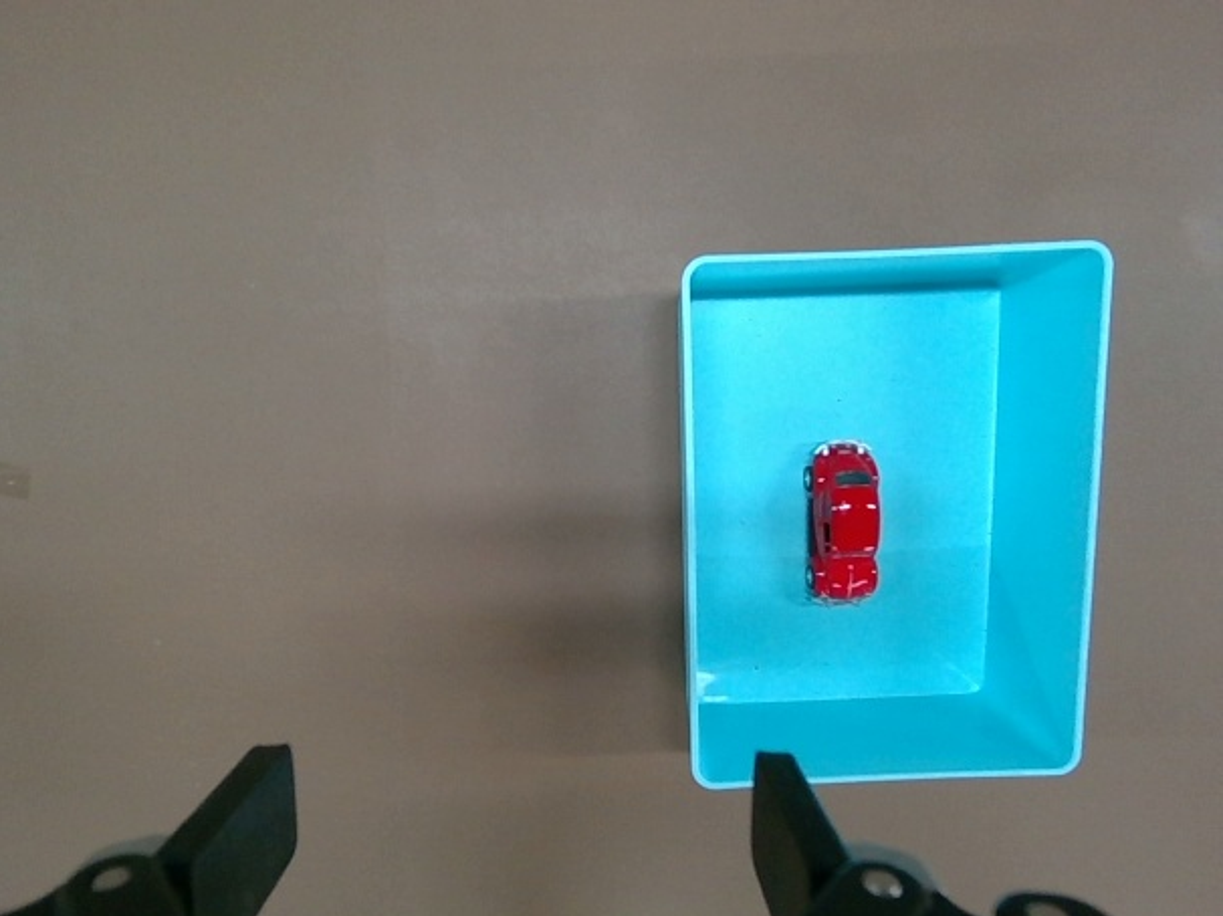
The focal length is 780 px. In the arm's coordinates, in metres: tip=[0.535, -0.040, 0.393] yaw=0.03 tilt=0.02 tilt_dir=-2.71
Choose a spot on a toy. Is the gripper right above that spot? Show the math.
Toy: at (844, 469)
Spot straight below the gripper: (571, 503)
Gap right in the image ≈ 0.181 m
Gap up in the image ≈ 0.026 m
Image right, in the arm's axes = (cos(yaw), sin(yaw)) = (cos(0.03), sin(0.03)) = (1.000, 0.030)
Image up, in the arm's axes = (-sin(yaw), cos(yaw)) = (-0.030, 1.000)
Move = gap right × image right + gap up × image up = 0.181 × (1.000, 0.030) + 0.026 × (-0.030, 1.000) = (0.180, 0.031) m
New position = tip + move = (0.535, -0.040) + (0.180, 0.031) = (0.715, -0.009) m
Length of the move = √(0.180² + 0.031²) = 0.183 m
Lined up (within 0.02 m)? 0.183 ≥ 0.02, so no
